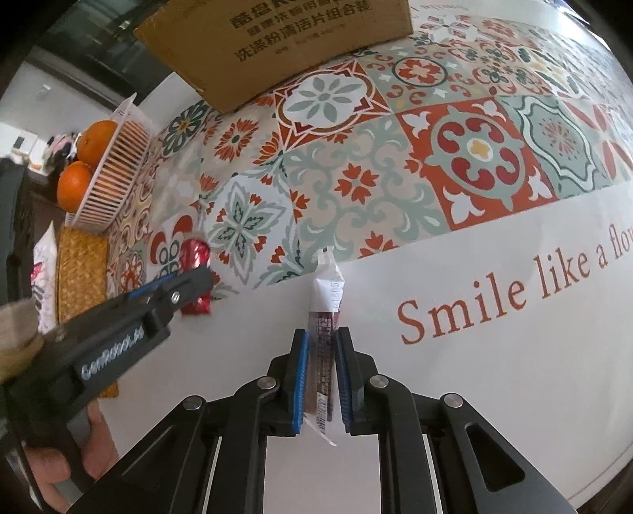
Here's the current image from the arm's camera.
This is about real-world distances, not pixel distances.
Give an estimate of the distance between pixel x=305, y=93 and pixel x=421, y=185.
0.142 m
which one is more distant pixel x=306, y=93 or pixel x=115, y=302
pixel x=306, y=93
Please tell me the depth of pixel x=305, y=93 as seen from the camera.
0.181 m
Which has the larger distance to the camera, pixel x=147, y=166 or pixel x=421, y=185?
pixel x=147, y=166
